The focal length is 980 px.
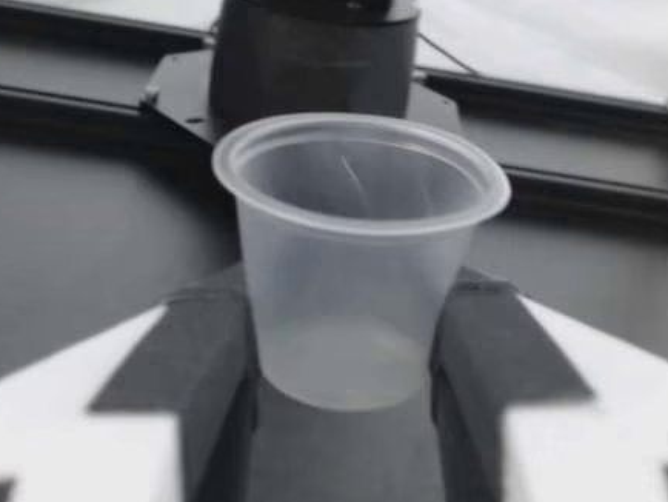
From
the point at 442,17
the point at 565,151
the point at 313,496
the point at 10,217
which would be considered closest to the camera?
the point at 313,496

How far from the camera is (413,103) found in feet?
2.075

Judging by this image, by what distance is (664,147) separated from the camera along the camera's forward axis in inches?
27.67

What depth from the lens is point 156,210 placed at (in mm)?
519

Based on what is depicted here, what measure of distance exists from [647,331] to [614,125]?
288 mm

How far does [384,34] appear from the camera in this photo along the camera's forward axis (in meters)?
0.543

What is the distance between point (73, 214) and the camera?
0.502 m

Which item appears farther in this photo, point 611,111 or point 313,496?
point 611,111

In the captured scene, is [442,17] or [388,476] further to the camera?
[442,17]

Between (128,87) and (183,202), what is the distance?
0.543 feet

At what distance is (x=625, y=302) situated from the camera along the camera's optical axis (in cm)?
50.1

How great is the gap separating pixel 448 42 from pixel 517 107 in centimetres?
15.5

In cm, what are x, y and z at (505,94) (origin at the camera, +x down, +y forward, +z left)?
(-11.7, 73.0, -12.8)

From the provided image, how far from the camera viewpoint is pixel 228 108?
22.39 inches

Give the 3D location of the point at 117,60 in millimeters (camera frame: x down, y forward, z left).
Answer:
(-136, 701, 154)

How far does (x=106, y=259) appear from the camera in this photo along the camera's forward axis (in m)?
0.469

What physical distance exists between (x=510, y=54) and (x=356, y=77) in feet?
1.148

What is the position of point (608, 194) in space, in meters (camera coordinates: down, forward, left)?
(-0.034, 0.590, -0.166)

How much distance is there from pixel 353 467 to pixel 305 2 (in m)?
0.289

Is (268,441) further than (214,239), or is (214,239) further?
(214,239)

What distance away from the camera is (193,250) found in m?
0.487

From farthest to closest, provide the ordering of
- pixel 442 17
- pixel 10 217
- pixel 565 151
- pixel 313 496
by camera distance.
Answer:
pixel 442 17, pixel 565 151, pixel 10 217, pixel 313 496

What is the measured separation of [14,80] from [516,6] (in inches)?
18.38
